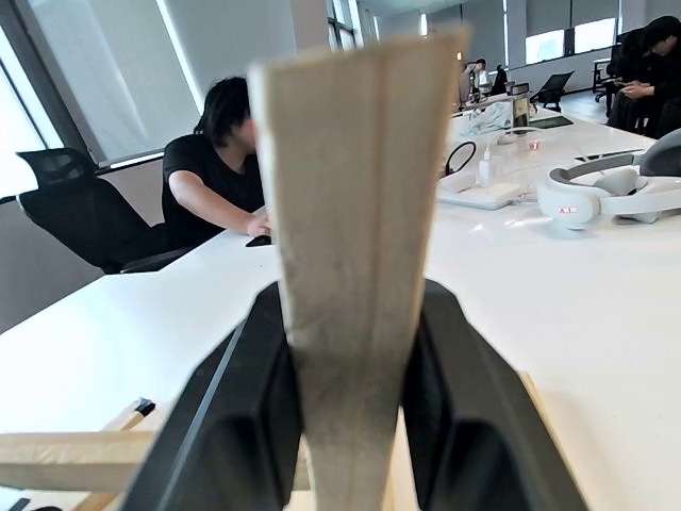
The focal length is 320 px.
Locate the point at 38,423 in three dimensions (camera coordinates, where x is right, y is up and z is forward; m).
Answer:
(-0.344, -0.171, 0.357)

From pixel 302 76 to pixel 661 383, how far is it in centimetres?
32.0

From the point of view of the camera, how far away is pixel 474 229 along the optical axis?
54.7 cm

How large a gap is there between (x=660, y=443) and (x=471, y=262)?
278mm

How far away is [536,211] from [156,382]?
0.619 m

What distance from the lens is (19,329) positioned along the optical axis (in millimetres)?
610

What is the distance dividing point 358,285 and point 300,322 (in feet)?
0.043

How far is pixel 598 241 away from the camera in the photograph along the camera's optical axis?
1.389 feet

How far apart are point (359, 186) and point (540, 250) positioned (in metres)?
0.463

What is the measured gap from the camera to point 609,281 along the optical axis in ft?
1.138

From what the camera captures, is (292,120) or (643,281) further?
(643,281)

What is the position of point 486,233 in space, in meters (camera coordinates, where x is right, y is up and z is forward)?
(0.228, 0.060, 0.522)

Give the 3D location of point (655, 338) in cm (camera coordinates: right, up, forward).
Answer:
(26.0, -5.6, 26.8)

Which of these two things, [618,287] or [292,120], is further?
[618,287]

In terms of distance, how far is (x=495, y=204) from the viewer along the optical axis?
0.610 meters

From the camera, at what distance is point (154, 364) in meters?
0.408

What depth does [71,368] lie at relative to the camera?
442 millimetres

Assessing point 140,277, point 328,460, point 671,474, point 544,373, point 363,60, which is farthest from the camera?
point 140,277

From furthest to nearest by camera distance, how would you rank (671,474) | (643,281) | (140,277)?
(140,277), (643,281), (671,474)

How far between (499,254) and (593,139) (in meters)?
0.669

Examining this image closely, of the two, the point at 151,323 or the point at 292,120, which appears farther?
the point at 151,323

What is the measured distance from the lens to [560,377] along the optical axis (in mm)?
258

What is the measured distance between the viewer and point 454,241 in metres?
0.525
